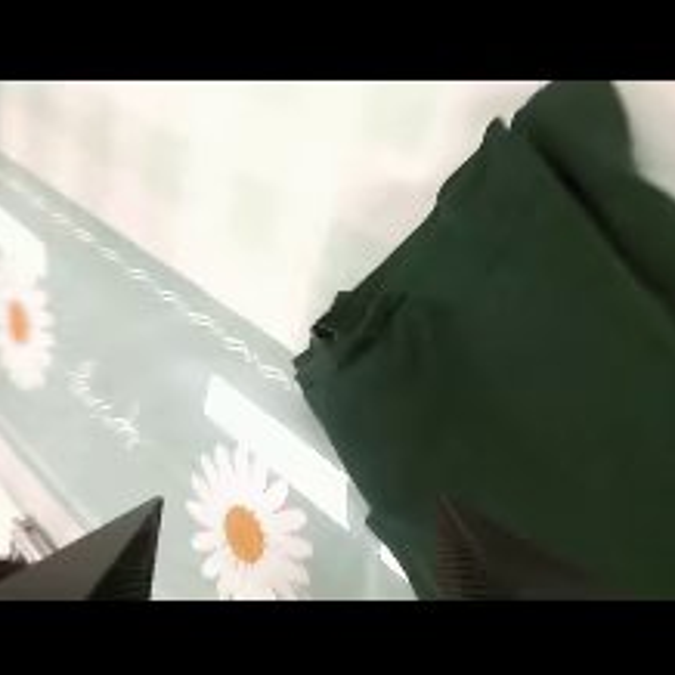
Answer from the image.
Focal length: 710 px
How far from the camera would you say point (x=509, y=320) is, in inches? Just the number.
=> 11.1
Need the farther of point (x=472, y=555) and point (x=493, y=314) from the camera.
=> point (x=493, y=314)
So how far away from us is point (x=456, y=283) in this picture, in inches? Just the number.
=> 11.6
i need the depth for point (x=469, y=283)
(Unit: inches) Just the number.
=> 11.5
